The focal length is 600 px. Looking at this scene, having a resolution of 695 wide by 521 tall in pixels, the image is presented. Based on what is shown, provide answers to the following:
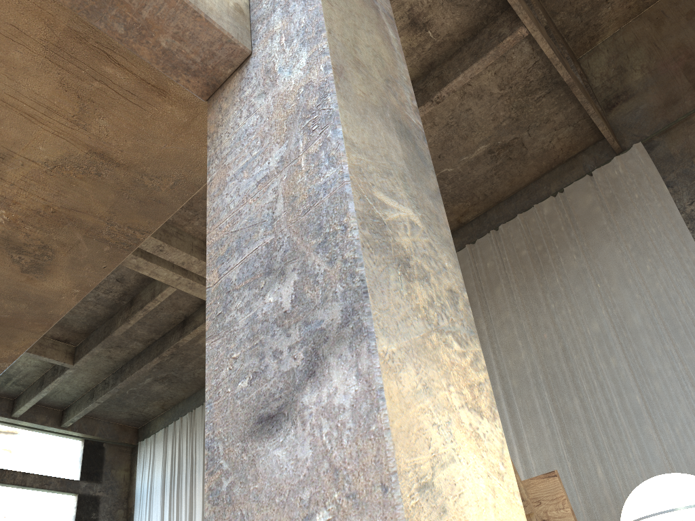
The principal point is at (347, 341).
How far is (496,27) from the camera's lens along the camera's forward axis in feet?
29.2

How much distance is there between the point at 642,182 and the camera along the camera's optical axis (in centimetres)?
1030

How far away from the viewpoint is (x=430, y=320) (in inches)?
71.5

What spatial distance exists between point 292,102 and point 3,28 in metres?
1.72

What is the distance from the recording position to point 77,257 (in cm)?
431

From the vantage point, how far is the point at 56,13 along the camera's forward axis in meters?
2.83

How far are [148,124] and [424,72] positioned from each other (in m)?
7.34

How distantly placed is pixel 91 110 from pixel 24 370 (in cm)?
1482

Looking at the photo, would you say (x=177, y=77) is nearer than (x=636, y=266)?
Yes

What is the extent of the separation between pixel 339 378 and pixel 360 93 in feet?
3.90

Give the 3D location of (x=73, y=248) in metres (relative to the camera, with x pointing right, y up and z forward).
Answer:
(-1.94, 0.66, 4.23)

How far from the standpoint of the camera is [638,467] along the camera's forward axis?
29.3 feet

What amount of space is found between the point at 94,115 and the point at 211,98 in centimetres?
102

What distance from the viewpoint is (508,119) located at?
10638 millimetres

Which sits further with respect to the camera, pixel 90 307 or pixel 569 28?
pixel 90 307

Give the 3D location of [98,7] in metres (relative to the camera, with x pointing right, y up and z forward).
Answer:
(-0.97, 1.30, 2.31)

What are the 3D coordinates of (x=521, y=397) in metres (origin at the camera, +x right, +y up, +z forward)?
(3.08, -0.99, 10.55)

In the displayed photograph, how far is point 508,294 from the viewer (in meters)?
11.4

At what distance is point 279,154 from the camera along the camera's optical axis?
213cm

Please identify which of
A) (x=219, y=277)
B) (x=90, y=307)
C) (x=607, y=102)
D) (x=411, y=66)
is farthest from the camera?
(x=90, y=307)

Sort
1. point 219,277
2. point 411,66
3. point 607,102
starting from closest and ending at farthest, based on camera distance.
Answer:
point 219,277 → point 411,66 → point 607,102

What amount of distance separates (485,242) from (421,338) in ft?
36.1

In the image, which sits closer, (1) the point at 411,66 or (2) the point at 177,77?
(2) the point at 177,77
